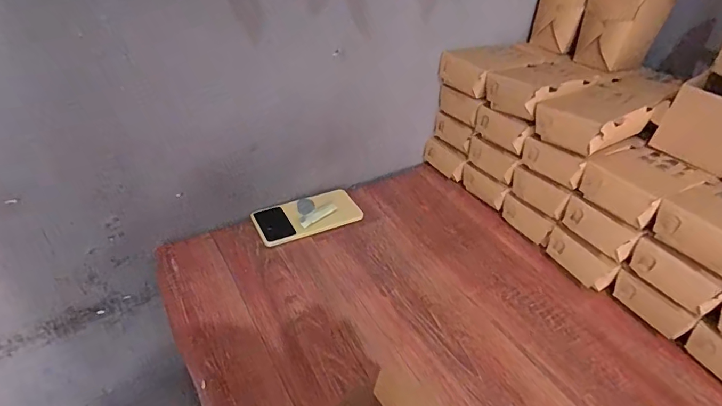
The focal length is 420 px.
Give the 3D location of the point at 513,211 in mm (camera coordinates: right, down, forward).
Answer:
(236, 12, 669)

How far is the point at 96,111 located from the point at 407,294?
0.425 m

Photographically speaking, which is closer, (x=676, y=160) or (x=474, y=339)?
(x=474, y=339)

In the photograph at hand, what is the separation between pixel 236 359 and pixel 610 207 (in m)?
0.483

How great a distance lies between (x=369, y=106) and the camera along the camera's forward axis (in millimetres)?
697

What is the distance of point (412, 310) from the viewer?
534mm

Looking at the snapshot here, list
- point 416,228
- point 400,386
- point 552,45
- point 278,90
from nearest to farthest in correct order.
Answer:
point 400,386 < point 278,90 < point 416,228 < point 552,45

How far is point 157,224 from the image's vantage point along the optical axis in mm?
556

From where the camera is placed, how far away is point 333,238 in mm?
616

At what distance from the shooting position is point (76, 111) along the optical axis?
1.378 ft

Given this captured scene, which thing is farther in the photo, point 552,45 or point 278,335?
point 552,45

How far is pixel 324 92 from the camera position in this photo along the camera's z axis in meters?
0.623

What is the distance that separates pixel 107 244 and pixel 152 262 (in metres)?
0.069

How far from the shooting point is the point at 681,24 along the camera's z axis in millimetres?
671

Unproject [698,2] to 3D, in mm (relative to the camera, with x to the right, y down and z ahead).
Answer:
(507, -302, 650)

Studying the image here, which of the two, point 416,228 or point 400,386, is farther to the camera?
point 416,228

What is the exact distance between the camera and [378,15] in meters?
0.570

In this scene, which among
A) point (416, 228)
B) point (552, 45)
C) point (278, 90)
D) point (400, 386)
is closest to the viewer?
point (400, 386)

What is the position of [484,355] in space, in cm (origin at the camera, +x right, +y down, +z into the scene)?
(14.0, 17.3, 49.7)

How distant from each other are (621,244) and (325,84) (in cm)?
44.3

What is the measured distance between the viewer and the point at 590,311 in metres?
0.566

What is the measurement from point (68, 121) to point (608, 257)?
660 millimetres

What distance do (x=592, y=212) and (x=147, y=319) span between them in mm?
661
